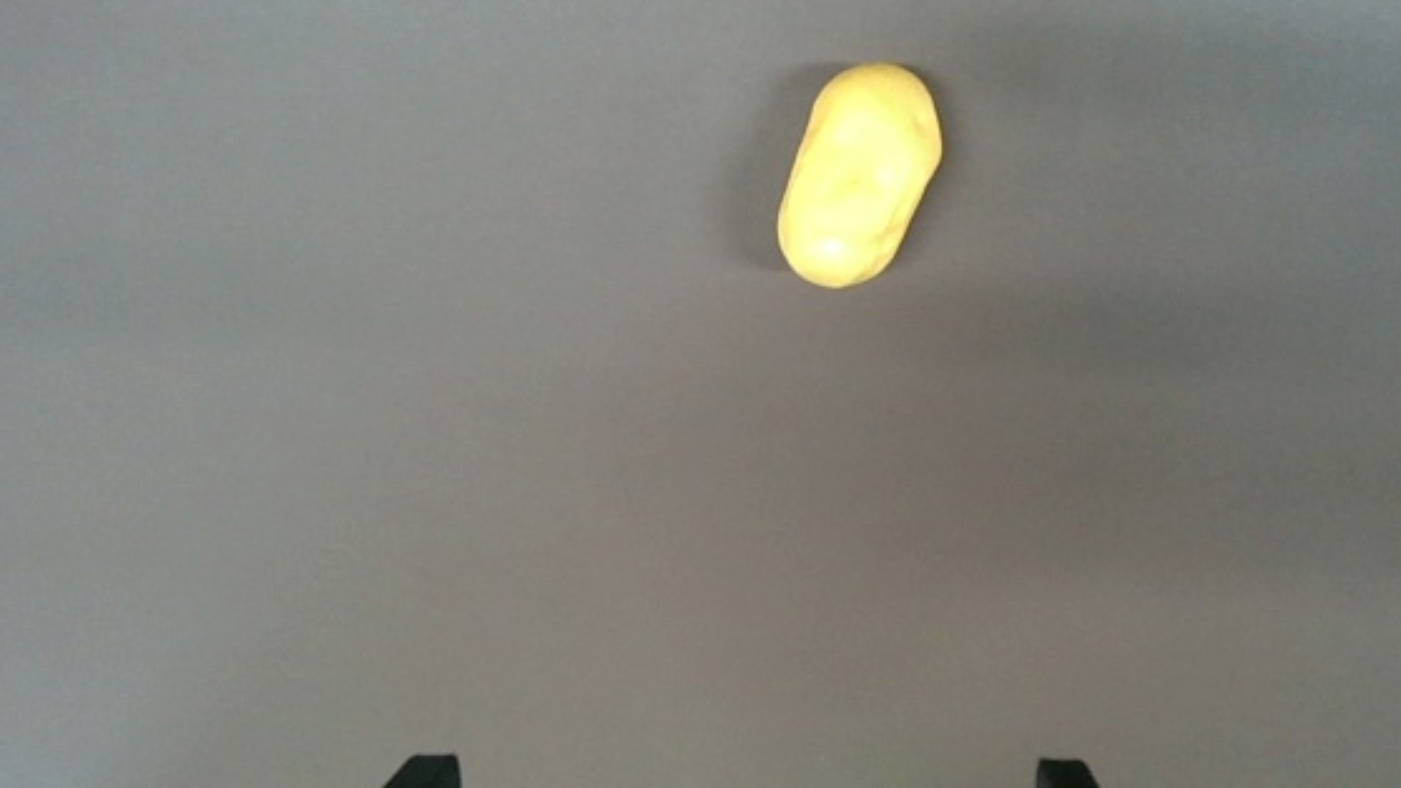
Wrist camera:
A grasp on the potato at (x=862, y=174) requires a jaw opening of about 5 cm.
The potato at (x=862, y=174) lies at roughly 37 cm from the camera.
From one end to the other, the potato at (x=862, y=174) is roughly 9 cm.
